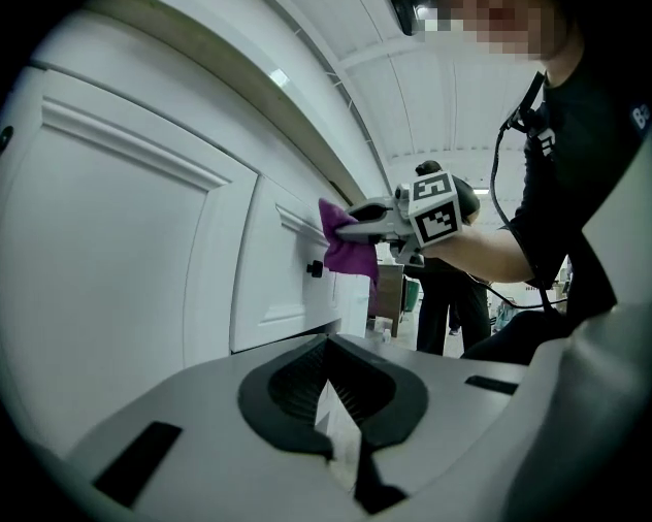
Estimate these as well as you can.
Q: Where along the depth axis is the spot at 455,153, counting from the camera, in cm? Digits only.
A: 193
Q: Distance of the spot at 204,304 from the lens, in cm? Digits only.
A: 13
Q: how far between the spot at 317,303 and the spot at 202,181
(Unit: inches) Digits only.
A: 11
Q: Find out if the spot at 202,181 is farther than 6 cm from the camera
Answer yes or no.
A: yes
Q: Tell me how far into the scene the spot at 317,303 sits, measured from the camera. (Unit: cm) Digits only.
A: 30
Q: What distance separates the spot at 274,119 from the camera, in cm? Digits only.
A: 18
